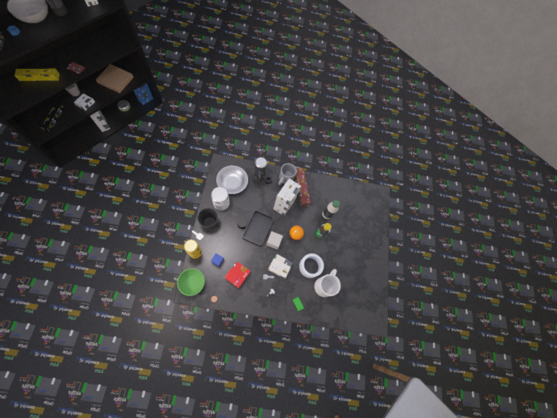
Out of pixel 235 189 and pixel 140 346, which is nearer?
pixel 235 189

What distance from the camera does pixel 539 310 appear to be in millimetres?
2072

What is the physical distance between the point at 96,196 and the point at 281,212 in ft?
4.734

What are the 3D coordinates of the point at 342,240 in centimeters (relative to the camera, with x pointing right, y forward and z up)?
(30.0, 133.9, -14.8)

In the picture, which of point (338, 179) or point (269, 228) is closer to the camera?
point (269, 228)

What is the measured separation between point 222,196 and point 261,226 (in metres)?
0.228

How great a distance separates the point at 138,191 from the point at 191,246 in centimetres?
115.9

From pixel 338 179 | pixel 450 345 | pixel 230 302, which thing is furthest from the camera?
pixel 450 345

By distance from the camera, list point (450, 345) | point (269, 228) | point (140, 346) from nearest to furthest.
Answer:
point (269, 228)
point (140, 346)
point (450, 345)

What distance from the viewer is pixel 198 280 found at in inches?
47.36

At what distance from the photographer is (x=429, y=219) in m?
2.221

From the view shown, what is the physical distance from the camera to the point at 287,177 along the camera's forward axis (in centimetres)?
134.2

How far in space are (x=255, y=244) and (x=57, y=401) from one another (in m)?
1.471

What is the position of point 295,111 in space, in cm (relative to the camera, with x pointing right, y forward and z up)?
(14.4, 242.9, 82.8)

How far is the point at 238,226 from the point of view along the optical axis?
1283 mm

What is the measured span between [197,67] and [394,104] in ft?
5.786

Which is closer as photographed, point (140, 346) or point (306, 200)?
point (306, 200)

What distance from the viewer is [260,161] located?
4.199 ft

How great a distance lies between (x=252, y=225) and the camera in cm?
131.1

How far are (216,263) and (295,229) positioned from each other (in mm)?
370

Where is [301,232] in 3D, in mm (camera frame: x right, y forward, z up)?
(100, 1272, -103)

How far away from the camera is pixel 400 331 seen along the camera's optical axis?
1914mm

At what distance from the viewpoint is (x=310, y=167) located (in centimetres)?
226.1
